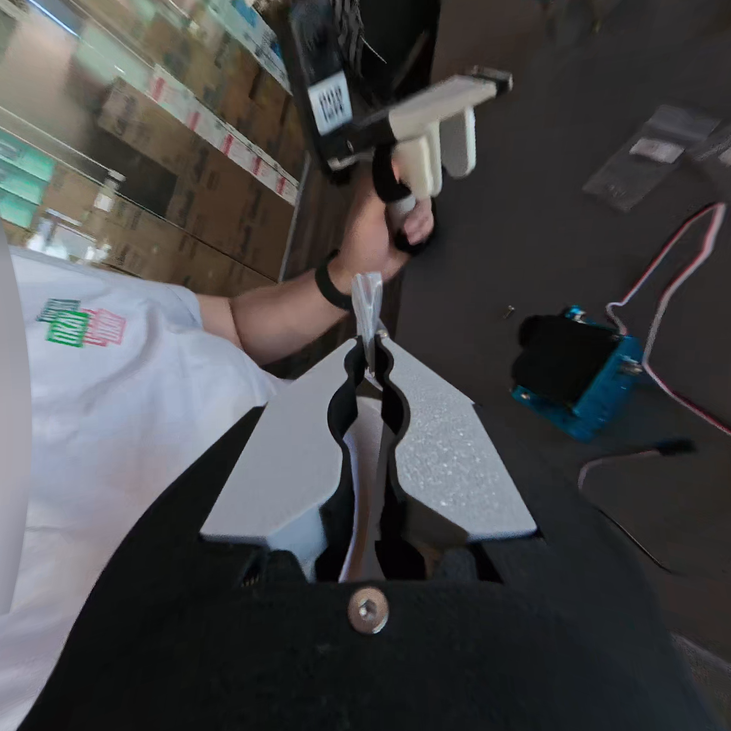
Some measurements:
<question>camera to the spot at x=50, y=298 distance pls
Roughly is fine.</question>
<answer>28 centimetres</answer>
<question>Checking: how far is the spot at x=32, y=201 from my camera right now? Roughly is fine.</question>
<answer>174 centimetres</answer>
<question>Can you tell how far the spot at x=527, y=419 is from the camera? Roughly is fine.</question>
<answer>23 centimetres</answer>
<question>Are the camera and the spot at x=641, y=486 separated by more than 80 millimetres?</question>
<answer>yep</answer>
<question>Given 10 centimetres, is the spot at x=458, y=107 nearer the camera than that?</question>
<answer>nope</answer>
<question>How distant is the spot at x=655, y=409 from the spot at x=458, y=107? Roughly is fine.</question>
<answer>20 centimetres</answer>
